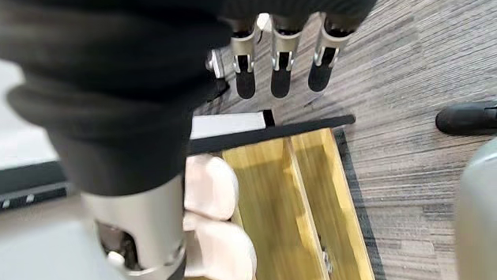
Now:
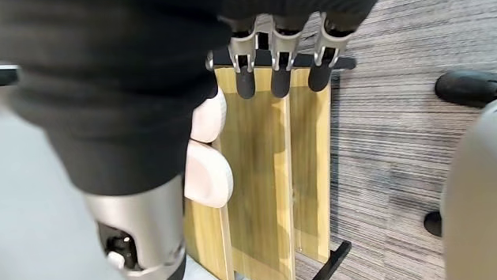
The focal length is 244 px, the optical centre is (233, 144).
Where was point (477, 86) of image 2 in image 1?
[477, 117]
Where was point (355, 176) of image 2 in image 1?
[389, 228]
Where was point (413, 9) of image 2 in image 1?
[392, 64]
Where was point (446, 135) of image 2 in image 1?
hidden
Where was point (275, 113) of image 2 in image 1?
[288, 178]
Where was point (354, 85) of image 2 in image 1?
[359, 137]
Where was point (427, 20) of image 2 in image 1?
[407, 70]
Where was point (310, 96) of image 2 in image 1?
[320, 155]
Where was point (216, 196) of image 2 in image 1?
[241, 273]
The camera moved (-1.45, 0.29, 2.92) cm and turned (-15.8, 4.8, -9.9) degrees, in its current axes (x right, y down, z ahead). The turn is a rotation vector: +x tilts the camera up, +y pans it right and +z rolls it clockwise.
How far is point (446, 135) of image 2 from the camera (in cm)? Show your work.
In image 1: hidden, so can't triangulate
Estimated depth ≈ 51.2 cm
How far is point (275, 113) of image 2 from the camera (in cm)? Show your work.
In image 1: (288, 178)
Lens distortion: small
With the camera's turn undone = (288, 178) rotated by (15.8, -4.8, 9.9) degrees = (266, 118)
Parallax in x = 266 - 275 = -9 px, too small to triangulate
Estimated depth ≈ 45.9 cm
